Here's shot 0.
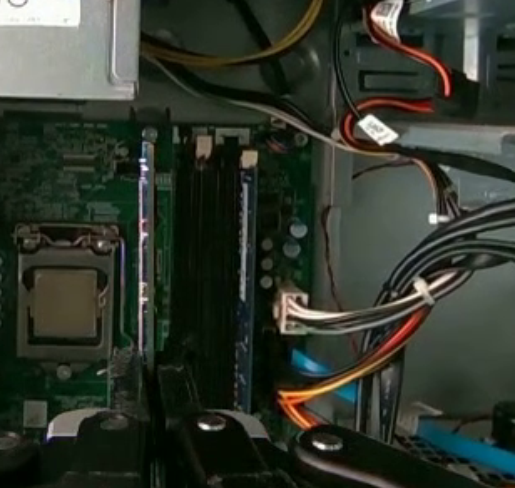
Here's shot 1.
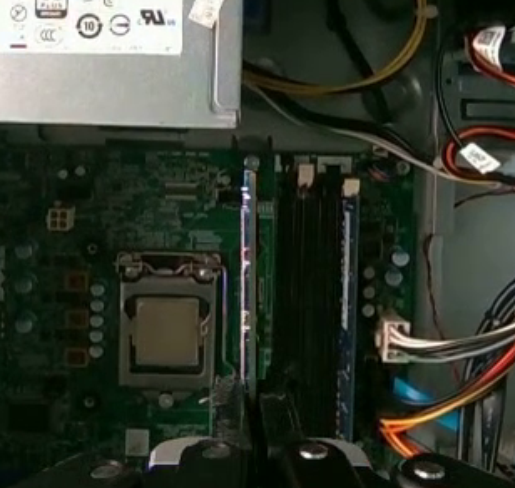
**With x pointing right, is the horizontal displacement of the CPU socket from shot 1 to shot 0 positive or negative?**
negative

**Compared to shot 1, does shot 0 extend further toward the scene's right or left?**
right

